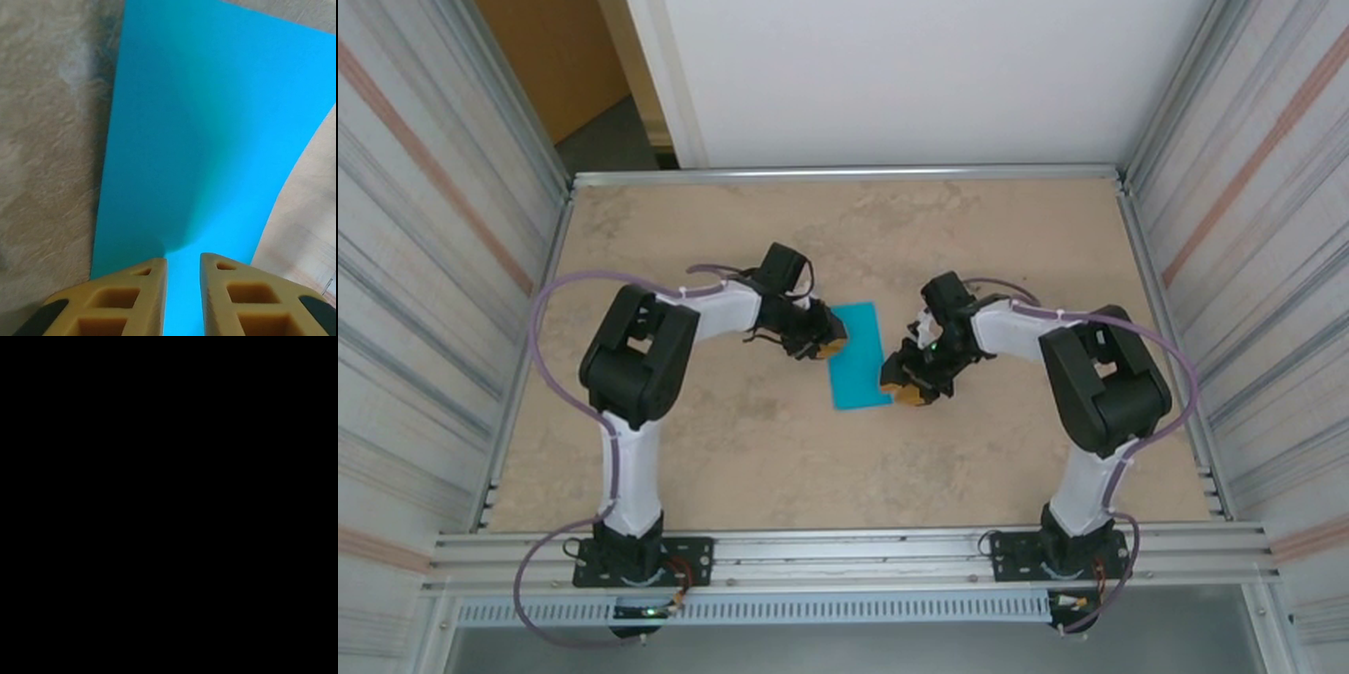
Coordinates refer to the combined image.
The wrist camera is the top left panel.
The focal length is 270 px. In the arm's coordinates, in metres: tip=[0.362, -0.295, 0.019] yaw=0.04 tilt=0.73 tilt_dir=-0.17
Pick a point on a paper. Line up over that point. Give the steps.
Paper: pixel (223, 140)
Spot straight below the gripper: (175, 261)
Gap right in the image ≈ 0.018 m
Gap up in the image ≈ 0.043 m
Image right, in the arm's axes = (cos(yaw), sin(yaw)) = (cos(0.04), sin(0.04)) = (0.999, 0.040)
Image up, in the arm's axes = (-sin(yaw), cos(yaw)) = (-0.040, 0.999)
Move = gap right × image right + gap up × image up = 0.018 × (0.999, 0.040) + 0.043 × (-0.040, 0.999) = (0.016, 0.044) m
Target = tip + move = (0.362, -0.295) + (0.016, 0.044) = (0.378, -0.251) m
Length of the move = √(0.016² + 0.044²) = 0.047 m
Lined up to begin with (within 0.02 m)? 0.047 ≥ 0.02, so no
